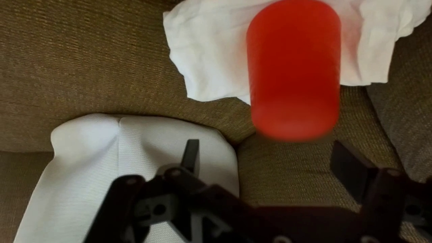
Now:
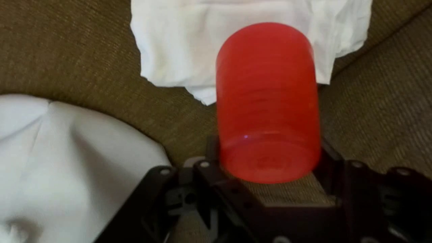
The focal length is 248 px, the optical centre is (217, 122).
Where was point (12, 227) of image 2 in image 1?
hidden
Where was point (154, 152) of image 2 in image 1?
[210, 138]
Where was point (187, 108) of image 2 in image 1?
[234, 101]
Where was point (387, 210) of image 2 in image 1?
on the gripper
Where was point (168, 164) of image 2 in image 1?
[225, 143]
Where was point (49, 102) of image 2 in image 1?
[118, 120]
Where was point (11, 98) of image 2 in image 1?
[88, 119]
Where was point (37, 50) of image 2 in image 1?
[97, 84]
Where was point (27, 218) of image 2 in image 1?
hidden
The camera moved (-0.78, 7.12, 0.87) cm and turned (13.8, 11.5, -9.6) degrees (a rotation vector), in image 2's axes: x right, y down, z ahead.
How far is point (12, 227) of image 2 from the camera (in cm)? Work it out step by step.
Same point in image 1: hidden, so can't triangulate
Estimated depth ≈ 22.3 cm
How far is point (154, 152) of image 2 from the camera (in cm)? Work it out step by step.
Same point in image 1: (210, 138)
Lens distortion: small
Corrected for the turn = (210, 138) rotated by (-13.8, -11.5, 9.6) degrees = (150, 195)
Parallax in y = 195 - 152 = 43 px
Pixels from centre = 195 - 122 = 73 px
Depth = (focal length × move down - pixels from centre × move ahead) / parallax = (248 × 7.12 - 73 × 0.87) / 43 = (1765.76 - 63.51) / 43 = 1702.25 / 43 = 39.6 cm
